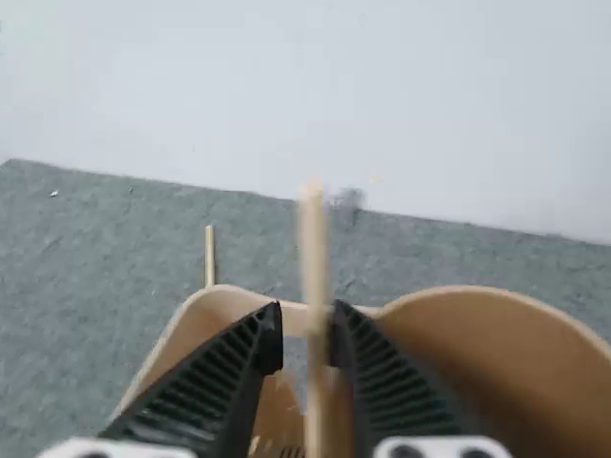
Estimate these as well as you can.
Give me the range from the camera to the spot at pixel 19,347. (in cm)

35.3 cm

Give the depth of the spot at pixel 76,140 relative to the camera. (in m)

0.529 m

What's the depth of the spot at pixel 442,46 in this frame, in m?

0.309 m

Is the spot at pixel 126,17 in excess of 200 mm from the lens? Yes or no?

Yes

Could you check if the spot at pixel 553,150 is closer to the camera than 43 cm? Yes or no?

Yes

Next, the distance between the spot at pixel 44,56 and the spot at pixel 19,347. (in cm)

28.2 cm

